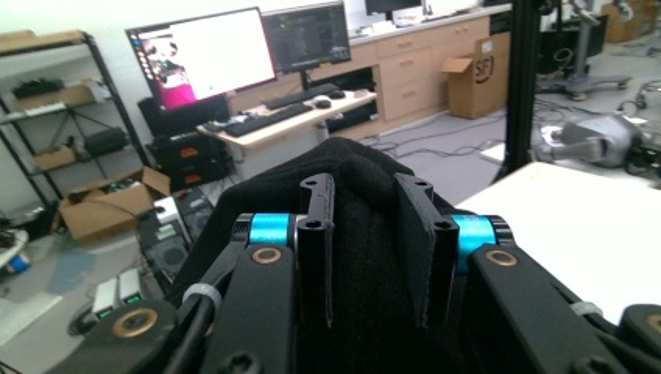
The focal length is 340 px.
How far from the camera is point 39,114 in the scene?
2.290m

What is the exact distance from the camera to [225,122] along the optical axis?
1737mm

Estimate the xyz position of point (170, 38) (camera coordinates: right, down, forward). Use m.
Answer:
(-0.698, -0.651, 1.466)

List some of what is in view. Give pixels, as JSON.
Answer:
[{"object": "cap", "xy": [351, 156]}]

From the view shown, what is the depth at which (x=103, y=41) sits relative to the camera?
2.343m

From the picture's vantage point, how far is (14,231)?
2208mm

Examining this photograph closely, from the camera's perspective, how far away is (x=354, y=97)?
1806 mm

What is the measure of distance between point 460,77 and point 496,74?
315 mm

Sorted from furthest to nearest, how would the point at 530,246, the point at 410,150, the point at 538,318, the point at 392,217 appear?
the point at 410,150 > the point at 530,246 > the point at 392,217 > the point at 538,318

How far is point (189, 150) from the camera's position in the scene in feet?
8.507

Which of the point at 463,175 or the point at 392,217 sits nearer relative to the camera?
the point at 392,217

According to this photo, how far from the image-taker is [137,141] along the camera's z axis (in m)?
2.527

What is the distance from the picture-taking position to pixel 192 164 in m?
2.647

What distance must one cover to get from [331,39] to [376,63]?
3.549 ft

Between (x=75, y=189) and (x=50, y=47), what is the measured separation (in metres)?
0.993

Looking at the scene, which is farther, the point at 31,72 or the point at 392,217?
the point at 31,72

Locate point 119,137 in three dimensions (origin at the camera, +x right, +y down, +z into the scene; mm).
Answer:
(-1564, -365, 2486)

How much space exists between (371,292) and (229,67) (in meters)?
1.724
